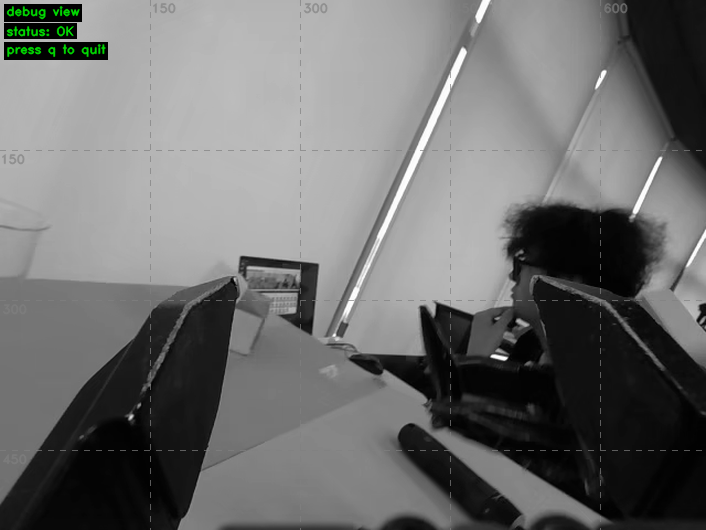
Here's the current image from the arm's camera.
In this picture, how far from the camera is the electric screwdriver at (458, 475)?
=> 49.1 cm.
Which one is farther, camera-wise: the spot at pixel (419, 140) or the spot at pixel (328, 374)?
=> The spot at pixel (419, 140).
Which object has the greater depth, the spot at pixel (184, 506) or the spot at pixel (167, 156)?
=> The spot at pixel (167, 156).
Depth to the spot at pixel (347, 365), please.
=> 78.7 cm.
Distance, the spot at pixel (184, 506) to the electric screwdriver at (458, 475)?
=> 49.0 cm.
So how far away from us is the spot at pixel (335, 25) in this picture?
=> 102.5 cm.
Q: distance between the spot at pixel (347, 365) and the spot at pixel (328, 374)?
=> 8.5 cm.
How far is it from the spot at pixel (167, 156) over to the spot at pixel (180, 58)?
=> 18.2 cm.
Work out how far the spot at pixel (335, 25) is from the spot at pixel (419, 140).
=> 47.1 cm.
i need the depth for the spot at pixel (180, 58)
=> 79.4 cm.
